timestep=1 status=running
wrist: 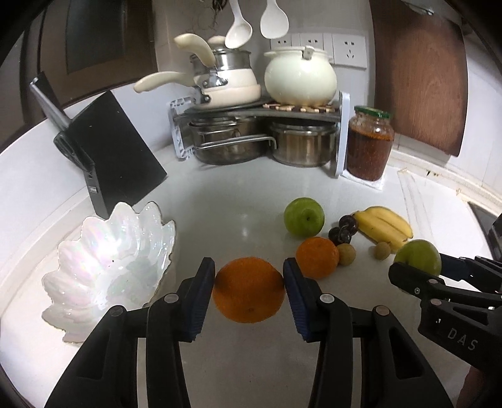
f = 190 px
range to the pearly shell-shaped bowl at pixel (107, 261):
20.9 centimetres.
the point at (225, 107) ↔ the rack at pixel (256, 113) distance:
7.1 centimetres.
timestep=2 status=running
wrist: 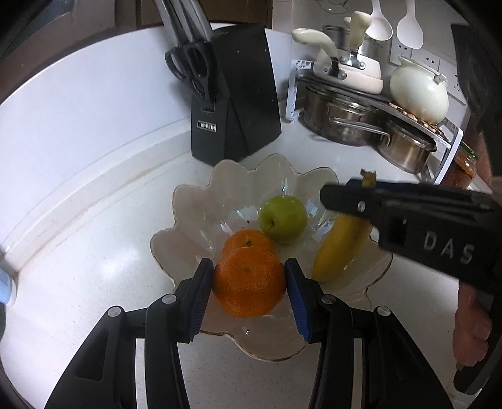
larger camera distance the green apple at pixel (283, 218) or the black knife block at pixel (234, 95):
The black knife block.
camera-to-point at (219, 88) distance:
20.7 centimetres.
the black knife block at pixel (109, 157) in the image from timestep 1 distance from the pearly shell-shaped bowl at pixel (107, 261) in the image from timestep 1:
17.6 centimetres.
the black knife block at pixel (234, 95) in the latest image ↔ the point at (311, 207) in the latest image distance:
17.4 centimetres.
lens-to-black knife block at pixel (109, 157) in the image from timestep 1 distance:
26.0 centimetres.
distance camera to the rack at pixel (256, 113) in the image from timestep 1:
33.2 centimetres.
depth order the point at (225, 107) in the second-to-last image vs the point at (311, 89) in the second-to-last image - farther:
The point at (225, 107) in the second-to-last image.
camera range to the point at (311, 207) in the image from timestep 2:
20.2 centimetres.
